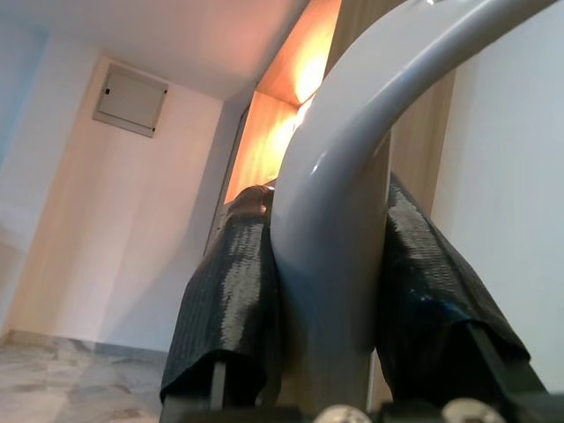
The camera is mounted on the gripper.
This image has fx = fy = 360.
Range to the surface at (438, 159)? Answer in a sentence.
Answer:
Along the camera's viewing axis, the surface at (438, 159) is 0.952 m out.
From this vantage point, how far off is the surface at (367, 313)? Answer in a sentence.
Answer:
Looking through the camera, the surface at (367, 313) is about 0.067 m away.
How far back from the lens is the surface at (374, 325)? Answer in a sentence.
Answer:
The image puts the surface at (374, 325) at a depth of 0.069 m.
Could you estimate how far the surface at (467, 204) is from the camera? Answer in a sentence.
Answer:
The estimated depth of the surface at (467, 204) from the camera is 0.862 m.
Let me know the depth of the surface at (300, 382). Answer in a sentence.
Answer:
The surface at (300, 382) has a depth from the camera of 0.070 m.
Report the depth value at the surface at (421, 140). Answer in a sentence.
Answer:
The depth at the surface at (421, 140) is 0.937 m.
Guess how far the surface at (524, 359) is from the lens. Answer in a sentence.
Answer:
From the viewpoint of this photo, the surface at (524, 359) is 0.078 m away.
